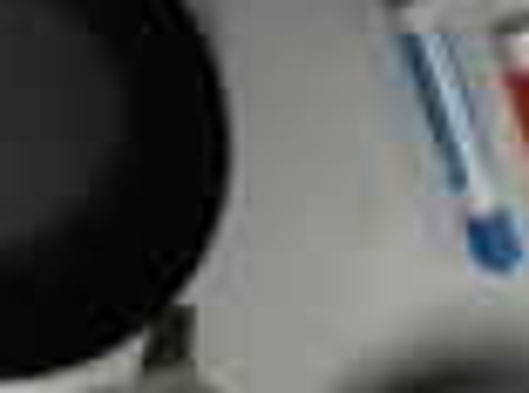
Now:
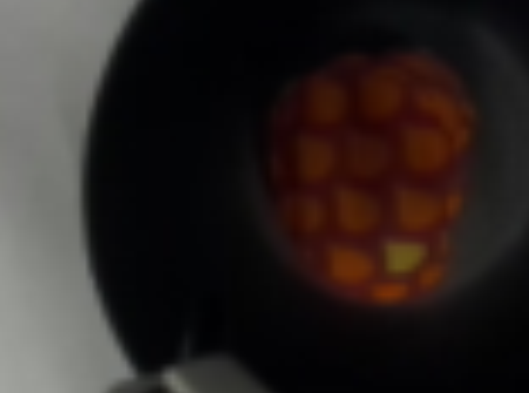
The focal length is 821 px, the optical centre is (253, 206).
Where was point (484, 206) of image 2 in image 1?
[69, 167]
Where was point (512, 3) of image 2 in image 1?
[116, 23]
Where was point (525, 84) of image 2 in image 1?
[120, 87]
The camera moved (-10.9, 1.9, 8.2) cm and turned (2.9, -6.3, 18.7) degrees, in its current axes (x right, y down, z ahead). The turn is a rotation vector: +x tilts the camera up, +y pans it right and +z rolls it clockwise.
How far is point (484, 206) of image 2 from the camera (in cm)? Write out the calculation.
In image 1: (69, 167)
Lens distortion: small
Without the rotation = (69, 167) rotated by (-2.9, 6.3, -18.7) degrees = (164, 254)
Shift in x = 164 − 484 = -320 px
Pixels from centre = 164 − 253 = -89 px
Depth = (focal length × move right − pixels from centre × move ahead) ÷ shift = (821 × (-10.9) − (-89) × 8.2) ÷ (-320) = (-8948.9 − (-729.8)) ÷ (-320) = -8219.1 ÷ (-320) = 25.7 cm
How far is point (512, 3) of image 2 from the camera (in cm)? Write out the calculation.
In image 1: (116, 23)
Lens distortion: small
Without the rotation = (116, 23) rotated by (-2.9, 6.3, -18.7) degrees = (163, 106)
Shift in x = 163 − 512 = -349 px
Pixels from centre = 163 − 253 = -90 px
Depth = (focal length × move right − pixels from centre × move ahead) ÷ shift = (821 × (-10.9) − (-90) × 8.2) ÷ (-349) = (-8948.9 − (-738)) ÷ (-349) = -8210.9 ÷ (-349) = 23.5 cm
